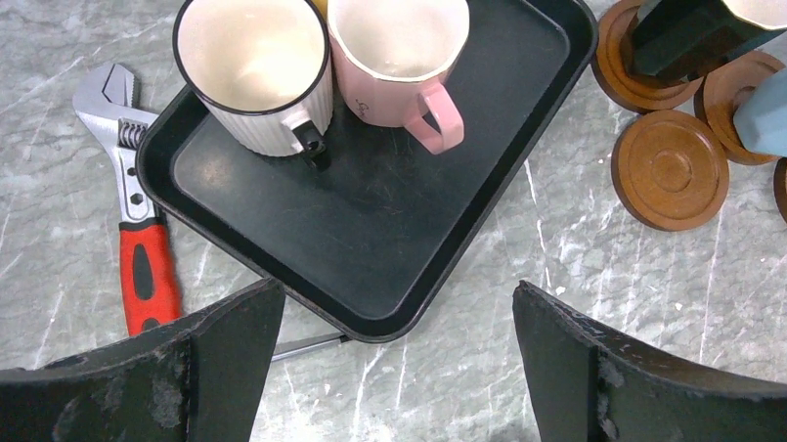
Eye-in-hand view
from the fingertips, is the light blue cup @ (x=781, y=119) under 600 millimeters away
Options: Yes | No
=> Yes
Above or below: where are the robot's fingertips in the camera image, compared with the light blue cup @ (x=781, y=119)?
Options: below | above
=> below
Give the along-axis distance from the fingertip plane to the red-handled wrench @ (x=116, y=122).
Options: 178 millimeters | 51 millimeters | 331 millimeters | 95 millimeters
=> 178 millimeters
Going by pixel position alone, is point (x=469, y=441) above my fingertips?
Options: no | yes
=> no
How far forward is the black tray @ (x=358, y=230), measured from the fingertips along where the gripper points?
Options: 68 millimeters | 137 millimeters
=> 137 millimeters
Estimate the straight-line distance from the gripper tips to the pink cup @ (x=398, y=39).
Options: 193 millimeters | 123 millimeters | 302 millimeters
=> 193 millimeters
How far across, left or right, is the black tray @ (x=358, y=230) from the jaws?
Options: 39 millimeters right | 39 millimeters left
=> 39 millimeters left
